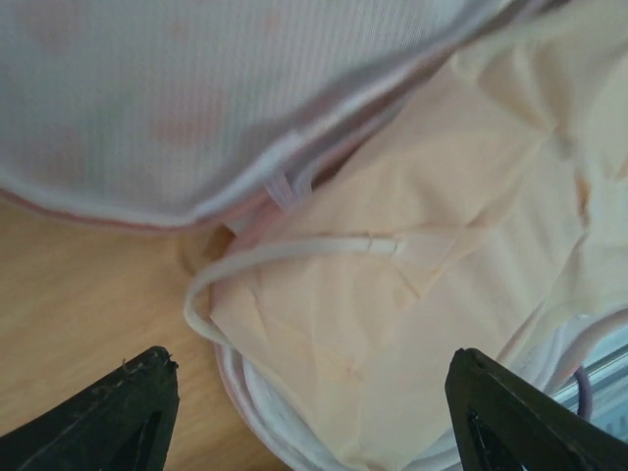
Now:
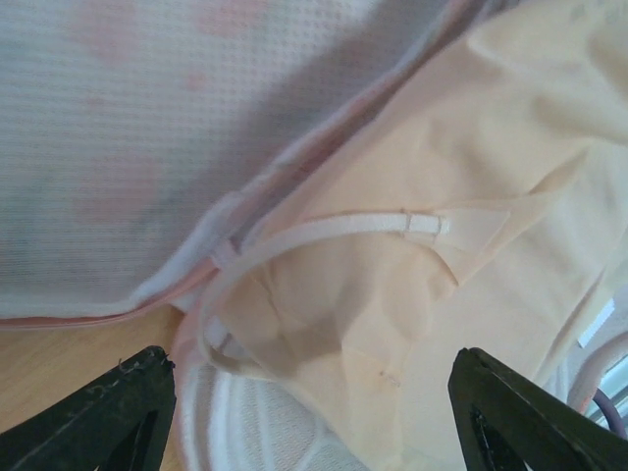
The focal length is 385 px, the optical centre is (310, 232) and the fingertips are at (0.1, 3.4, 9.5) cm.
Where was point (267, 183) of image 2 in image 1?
[327, 128]
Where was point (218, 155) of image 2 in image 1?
[283, 96]
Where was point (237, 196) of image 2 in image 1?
[297, 136]
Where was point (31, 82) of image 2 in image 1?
[127, 3]
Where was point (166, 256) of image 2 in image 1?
[225, 182]
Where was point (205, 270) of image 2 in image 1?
[259, 199]
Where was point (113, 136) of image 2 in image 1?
[191, 65]
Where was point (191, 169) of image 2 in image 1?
[257, 105]
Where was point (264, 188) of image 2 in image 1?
[323, 133]
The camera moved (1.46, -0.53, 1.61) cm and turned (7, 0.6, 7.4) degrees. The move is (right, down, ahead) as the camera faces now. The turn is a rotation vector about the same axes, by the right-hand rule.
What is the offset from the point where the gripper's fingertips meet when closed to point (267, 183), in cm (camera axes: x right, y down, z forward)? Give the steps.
In image 1: (327, 128)
Lens distortion: small
Without the rotation = (327, 128) rotated by (-7, -0.6, -7.4) degrees = (312, 176)
Disparity in x = 312 - 267 = 45 px
Pixels from centre = 312 - 310 = 2 px
Depth = (focal length · move right - pixels from centre · move ahead) / disparity = (385 · 1.46 - 2 · 1.61) / 45 = (562.1 - 3.22) / 45 = 558.88 / 45 = 12.4 cm
Right of the camera = (x - centre x) · depth / focal length = (267 - 310) · 12.4 / 385 = -1.4 cm
Down from the camera = (y - centre y) · depth / focal length = (183 - 232) · 12.4 / 385 = -1.6 cm
From the fingertips = (right, down, depth) - fingertips = (-1.4, -1.6, 12.4) - (0.1, 3.4, 9.5) = (-1.5, -5.0, 2.9) cm
Between the fingers? no
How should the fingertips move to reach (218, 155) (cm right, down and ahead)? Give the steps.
In image 1: (283, 96)
Lens distortion: small
Without the rotation = (283, 96) rotated by (-7, -0.6, -7.4) degrees = (266, 151)
Disparity in x = 266 - 218 = 48 px
Pixels from centre = 266 - 310 = -44 px
Depth = (focal length · move right - pixels from centre · move ahead) / disparity = (385 · 1.46 - (-44) · 1.61) / 48 = (562.1 - (-70.84)) / 48 = 632.94 / 48 = 13.2 cm
Right of the camera = (x - centre x) · depth / focal length = (218 - 310) · 13.2 / 385 = -3.2 cm
Down from the camera = (y - centre y) · depth / focal length = (155 - 232) · 13.2 / 385 = -2.6 cm
From the fingertips = (right, down, depth) - fingertips = (-3.2, -2.6, 13.2) - (0.1, 3.4, 9.5) = (-3.3, -6.0, 3.7) cm
Between the fingers? no
